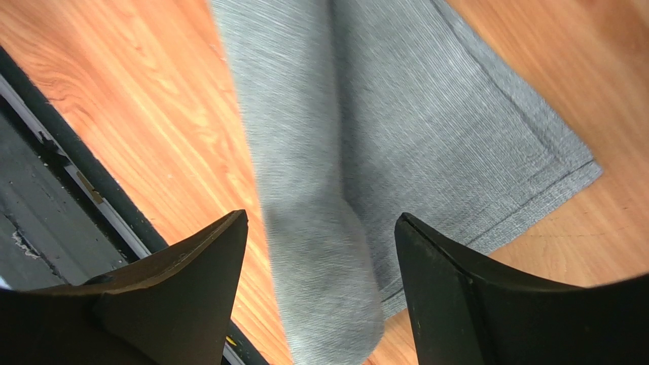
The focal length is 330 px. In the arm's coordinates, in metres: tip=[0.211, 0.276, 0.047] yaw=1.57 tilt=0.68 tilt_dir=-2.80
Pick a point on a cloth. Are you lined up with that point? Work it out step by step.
Cloth: at (397, 124)
Going straight down, the gripper lands at: (319, 218)
Gap right in the image ≈ 0.032 m
Gap up in the image ≈ 0.040 m
Image right, in the arm's axes = (cos(yaw), sin(yaw)) = (cos(1.57), sin(1.57)) = (0.001, 1.000)
Image up, in the arm's axes = (-sin(yaw), cos(yaw)) = (-1.000, 0.001)
Move = gap right * image right + gap up * image up = 0.032 * (0.001, 1.000) + 0.040 * (-1.000, 0.001) = (-0.040, 0.032) m
Goal = tip + move = (0.211, 0.276) + (-0.040, 0.032) = (0.171, 0.308) m
Length of the move = sqrt((-0.040)^2 + 0.032^2) = 0.051 m
Lined up (within 0.02 m)? 0.051 >= 0.02, so no
